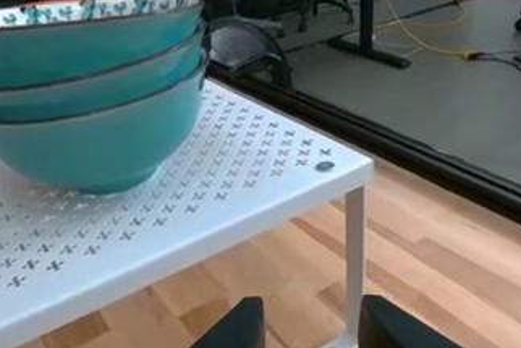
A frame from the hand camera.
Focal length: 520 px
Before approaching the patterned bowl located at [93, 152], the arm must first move 9 cm to the left and 1 cm up.
